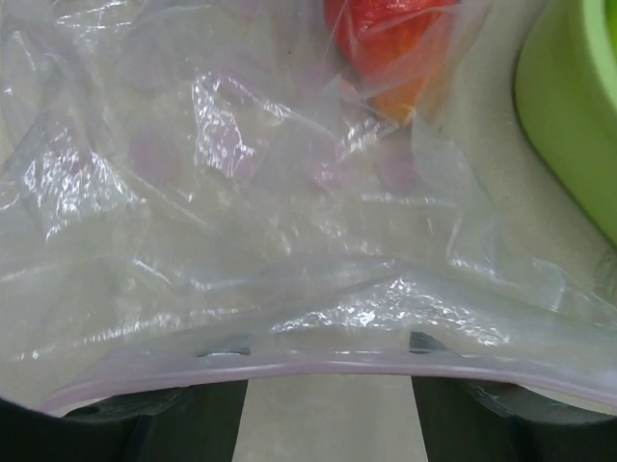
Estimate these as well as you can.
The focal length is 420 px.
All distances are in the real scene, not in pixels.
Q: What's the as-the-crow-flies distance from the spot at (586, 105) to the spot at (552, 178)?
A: about 0.074 metres
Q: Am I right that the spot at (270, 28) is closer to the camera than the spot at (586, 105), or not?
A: no
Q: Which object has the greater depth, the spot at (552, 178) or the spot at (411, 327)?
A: the spot at (552, 178)
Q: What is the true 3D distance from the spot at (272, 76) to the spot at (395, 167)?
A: about 0.074 metres
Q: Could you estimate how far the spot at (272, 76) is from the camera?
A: about 0.203 metres
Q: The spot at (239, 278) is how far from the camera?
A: about 0.196 metres
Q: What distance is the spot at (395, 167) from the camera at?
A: about 0.204 metres
